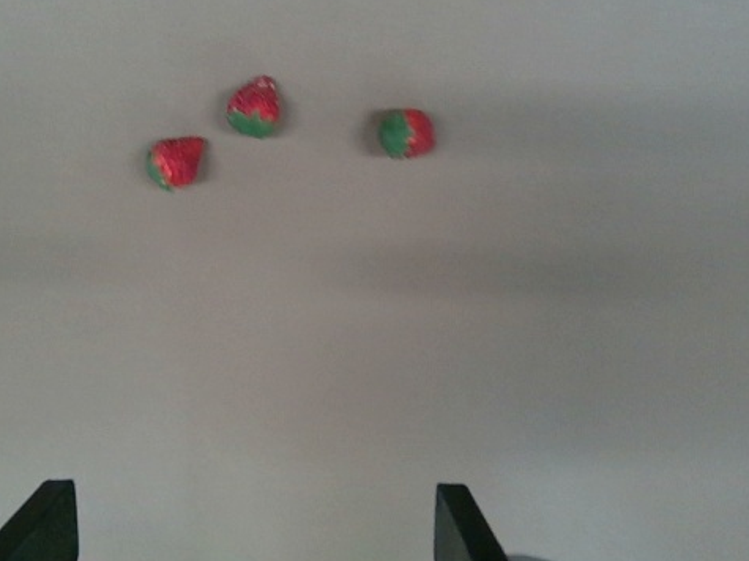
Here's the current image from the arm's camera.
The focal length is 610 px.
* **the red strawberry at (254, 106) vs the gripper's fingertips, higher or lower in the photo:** Higher.
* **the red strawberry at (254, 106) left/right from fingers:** Left by 1.5 cm.
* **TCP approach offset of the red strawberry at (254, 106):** 21.1 cm.
